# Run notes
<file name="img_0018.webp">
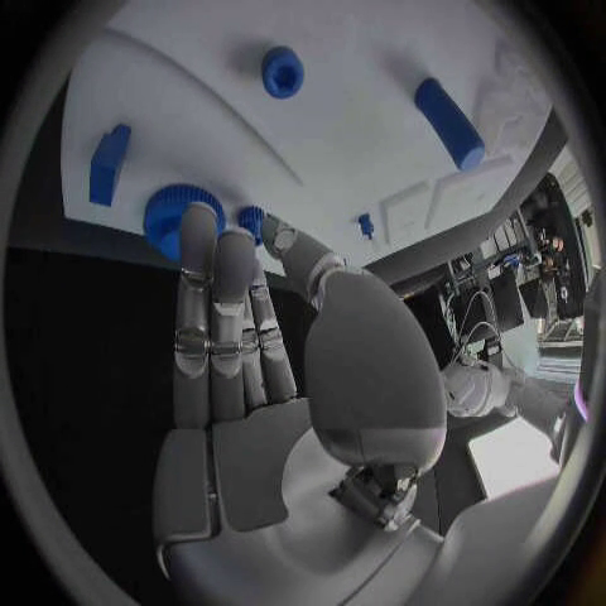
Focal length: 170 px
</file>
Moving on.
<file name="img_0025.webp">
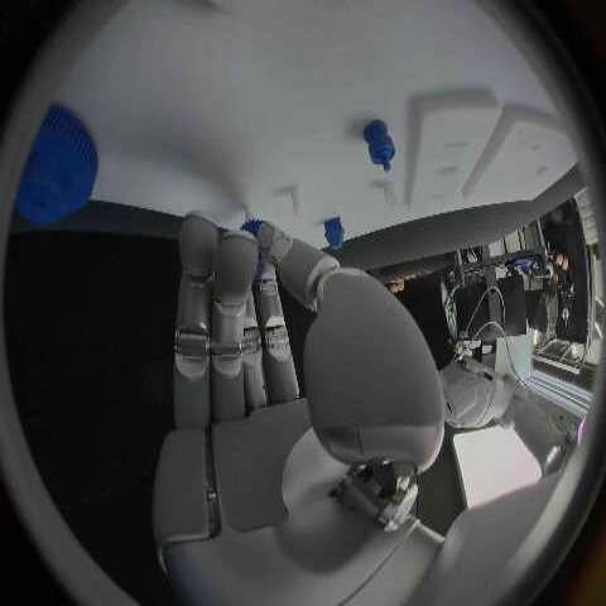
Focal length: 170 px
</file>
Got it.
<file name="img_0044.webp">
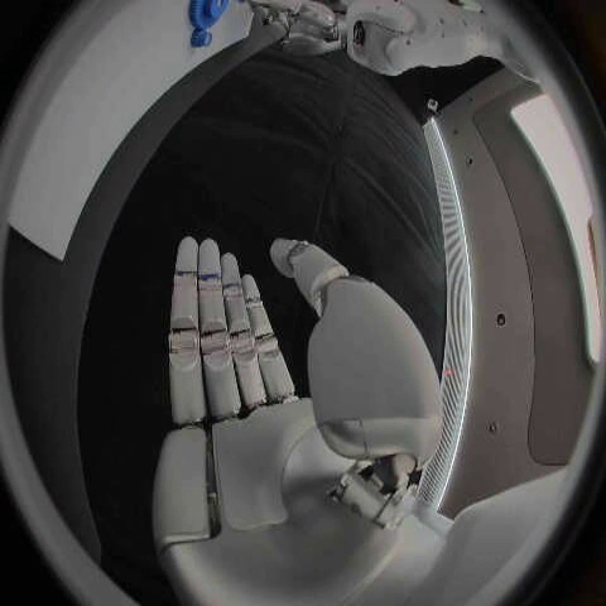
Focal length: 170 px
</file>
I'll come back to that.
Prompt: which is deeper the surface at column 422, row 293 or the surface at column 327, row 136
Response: The surface at column 422, row 293

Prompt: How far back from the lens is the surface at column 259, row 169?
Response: 66.6 centimeters

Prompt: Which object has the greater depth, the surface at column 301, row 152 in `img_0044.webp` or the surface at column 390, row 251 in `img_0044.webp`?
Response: The surface at column 390, row 251 in `img_0044.webp`

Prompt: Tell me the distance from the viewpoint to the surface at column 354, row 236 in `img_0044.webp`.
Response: 83.7 centimeters

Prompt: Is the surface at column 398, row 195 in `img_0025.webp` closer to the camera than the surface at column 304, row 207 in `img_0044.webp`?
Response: Yes

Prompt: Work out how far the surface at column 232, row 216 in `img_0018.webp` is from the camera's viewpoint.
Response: 12.3 centimeters

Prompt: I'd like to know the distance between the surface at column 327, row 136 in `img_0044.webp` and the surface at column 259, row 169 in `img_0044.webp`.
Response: 49.8 centimeters

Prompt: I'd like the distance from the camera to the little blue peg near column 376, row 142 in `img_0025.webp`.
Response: 6.6 centimeters

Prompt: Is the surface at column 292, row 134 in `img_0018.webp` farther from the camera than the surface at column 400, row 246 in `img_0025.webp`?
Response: No

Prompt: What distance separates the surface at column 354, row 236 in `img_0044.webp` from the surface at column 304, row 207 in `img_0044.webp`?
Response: 29.0 centimeters

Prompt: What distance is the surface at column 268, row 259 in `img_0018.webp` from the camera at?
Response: 20.3 centimeters

